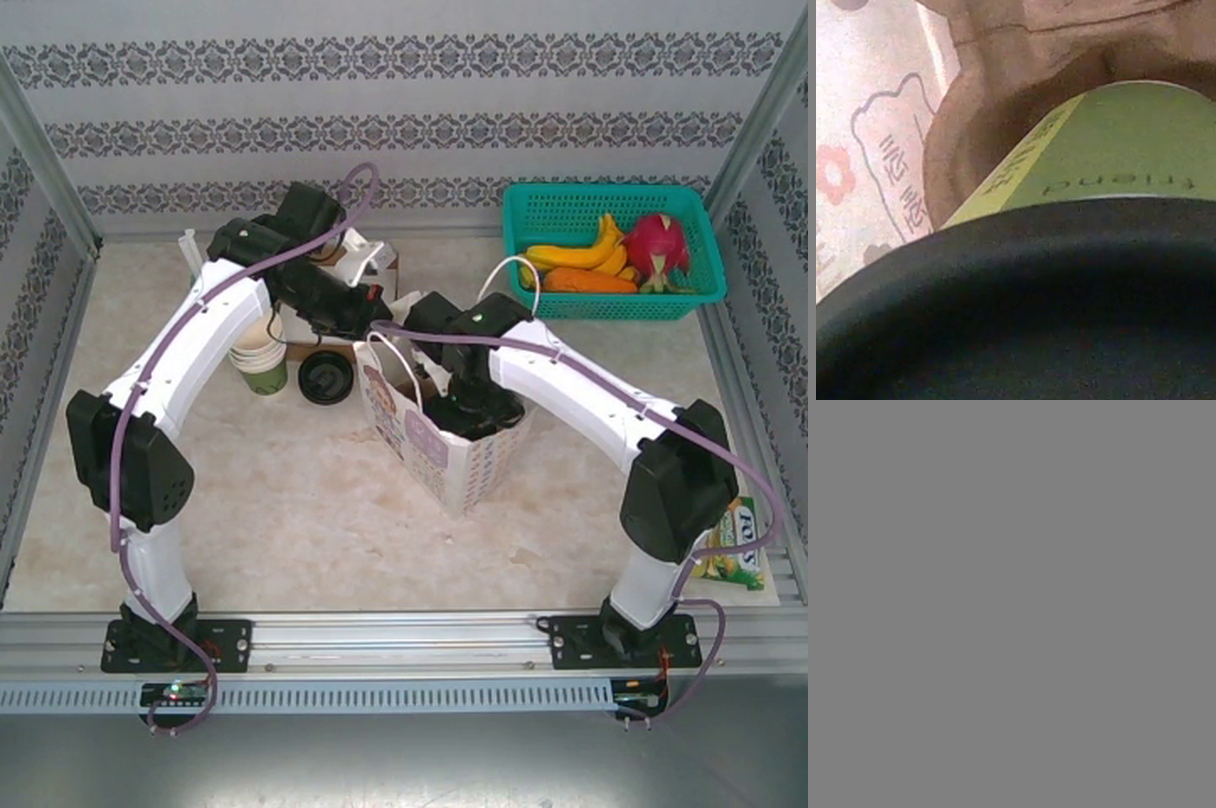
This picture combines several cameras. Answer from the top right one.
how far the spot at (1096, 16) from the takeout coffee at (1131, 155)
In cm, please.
8 cm.
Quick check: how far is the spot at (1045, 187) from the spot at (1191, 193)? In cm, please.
2 cm.
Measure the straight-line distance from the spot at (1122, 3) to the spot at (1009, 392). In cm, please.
12 cm.
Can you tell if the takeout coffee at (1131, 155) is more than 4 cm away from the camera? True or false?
True.
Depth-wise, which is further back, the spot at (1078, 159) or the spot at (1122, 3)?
The spot at (1122, 3).
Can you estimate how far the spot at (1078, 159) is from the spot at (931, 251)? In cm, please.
3 cm.
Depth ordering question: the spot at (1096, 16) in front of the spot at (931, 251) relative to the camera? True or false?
False.
